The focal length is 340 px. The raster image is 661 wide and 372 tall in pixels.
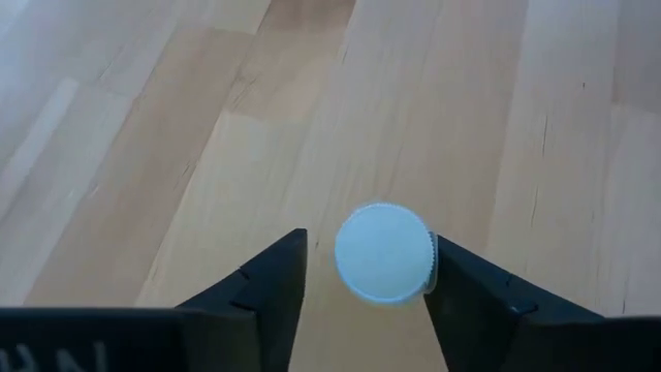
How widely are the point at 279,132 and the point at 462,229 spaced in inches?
3.87

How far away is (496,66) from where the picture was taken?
0.17 meters

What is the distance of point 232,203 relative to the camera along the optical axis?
0.16 meters

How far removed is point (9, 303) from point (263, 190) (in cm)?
12.3

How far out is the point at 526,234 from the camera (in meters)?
0.15

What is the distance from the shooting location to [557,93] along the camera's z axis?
167 millimetres

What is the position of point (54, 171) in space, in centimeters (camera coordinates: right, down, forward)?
(-14.1, -0.9, 16.7)

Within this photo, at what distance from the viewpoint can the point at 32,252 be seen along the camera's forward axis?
15.5cm

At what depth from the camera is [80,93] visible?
0.18 metres

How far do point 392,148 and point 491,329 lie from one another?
10.8 centimetres

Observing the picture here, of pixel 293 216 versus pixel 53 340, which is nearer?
pixel 53 340

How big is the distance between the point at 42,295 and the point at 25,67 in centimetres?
13.0

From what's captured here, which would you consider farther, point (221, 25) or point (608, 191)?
point (221, 25)

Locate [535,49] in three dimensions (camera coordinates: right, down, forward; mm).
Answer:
(107, -74, 176)

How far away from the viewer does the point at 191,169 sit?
0.16m

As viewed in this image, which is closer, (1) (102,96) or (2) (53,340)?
(2) (53,340)

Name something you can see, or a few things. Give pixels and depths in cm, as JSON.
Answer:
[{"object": "pale-capped bottle", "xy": [384, 253], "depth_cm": 8.5}]

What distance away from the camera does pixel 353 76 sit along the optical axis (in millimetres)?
175
